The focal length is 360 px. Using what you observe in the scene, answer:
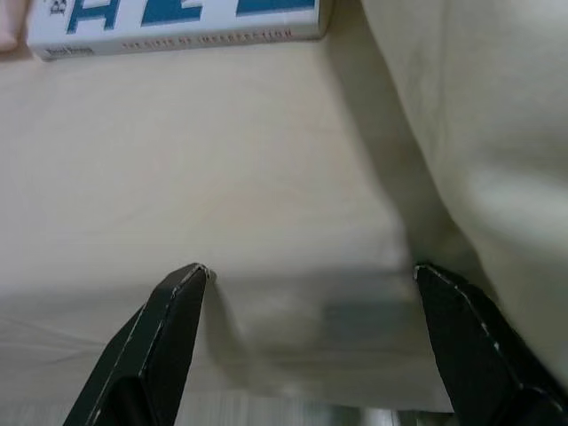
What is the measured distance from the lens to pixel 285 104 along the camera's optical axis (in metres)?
0.15

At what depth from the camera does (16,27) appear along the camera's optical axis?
0.22m

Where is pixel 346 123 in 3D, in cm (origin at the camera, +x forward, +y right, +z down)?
(13.6, 2.3, -3.4)

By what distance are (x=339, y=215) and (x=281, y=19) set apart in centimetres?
9.7

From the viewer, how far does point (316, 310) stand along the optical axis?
4.56 inches

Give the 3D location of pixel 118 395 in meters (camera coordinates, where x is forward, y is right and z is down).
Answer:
(0.066, -0.031, 0.033)

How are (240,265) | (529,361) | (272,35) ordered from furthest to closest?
(272,35), (240,265), (529,361)

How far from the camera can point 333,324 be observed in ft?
0.37

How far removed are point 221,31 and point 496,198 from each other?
0.15 metres

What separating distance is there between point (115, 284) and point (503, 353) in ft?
0.39

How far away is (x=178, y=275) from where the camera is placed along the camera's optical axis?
9.9cm

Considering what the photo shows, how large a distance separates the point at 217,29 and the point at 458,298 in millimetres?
154

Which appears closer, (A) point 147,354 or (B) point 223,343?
(A) point 147,354

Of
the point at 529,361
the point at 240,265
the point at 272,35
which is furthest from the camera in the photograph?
the point at 272,35

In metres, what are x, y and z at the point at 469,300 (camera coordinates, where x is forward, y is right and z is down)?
(0.080, 0.040, 0.019)

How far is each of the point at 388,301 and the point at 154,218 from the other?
0.09 metres

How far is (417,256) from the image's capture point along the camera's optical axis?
0.11 metres

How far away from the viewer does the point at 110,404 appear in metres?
0.06

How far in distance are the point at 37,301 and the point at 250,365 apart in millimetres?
84

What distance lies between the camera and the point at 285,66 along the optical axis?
6.34 inches

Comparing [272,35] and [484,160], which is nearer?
[484,160]

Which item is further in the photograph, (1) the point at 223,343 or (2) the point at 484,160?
(1) the point at 223,343

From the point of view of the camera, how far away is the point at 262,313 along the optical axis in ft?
0.39
